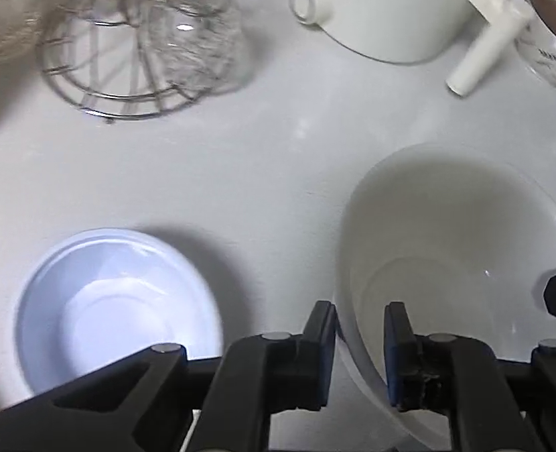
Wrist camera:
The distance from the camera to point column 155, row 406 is 8 centimeters.
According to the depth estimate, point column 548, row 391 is 8 centimeters from the camera.
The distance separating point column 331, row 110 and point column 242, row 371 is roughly 35 centimeters.
